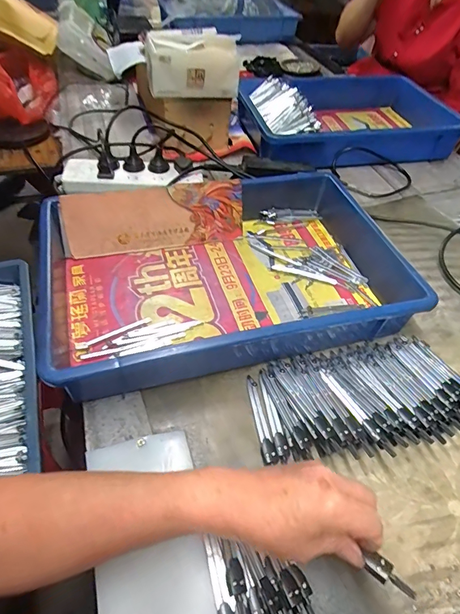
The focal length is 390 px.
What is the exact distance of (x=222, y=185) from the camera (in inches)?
21.39

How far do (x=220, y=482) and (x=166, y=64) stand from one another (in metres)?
0.611

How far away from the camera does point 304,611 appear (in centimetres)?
29.2

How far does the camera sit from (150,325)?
461 millimetres

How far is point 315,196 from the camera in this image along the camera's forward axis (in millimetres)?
608

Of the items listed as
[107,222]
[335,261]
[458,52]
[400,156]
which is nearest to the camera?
[107,222]

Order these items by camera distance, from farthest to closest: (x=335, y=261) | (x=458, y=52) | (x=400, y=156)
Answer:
(x=458, y=52), (x=400, y=156), (x=335, y=261)

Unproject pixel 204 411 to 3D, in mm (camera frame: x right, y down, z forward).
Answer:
(-27, 110, 408)

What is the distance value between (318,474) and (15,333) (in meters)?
0.511

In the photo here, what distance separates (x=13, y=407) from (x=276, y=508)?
1.348ft

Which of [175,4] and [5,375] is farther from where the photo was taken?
[175,4]

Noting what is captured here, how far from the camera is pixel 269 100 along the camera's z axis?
2.516ft

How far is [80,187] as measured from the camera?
60.5 cm

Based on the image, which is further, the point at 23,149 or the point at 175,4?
the point at 175,4

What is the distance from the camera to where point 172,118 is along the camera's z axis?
2.219 ft

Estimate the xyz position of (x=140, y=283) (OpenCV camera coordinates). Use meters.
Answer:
(-0.117, -0.031, 0.507)

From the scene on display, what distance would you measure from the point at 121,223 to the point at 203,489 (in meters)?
0.366

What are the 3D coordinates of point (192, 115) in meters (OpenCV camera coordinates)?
(-0.067, -0.343, 0.694)

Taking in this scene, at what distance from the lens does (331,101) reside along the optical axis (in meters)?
0.883

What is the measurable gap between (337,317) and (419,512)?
0.197 m

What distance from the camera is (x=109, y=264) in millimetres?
522

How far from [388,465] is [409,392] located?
3.10 inches

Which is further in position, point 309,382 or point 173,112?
point 173,112
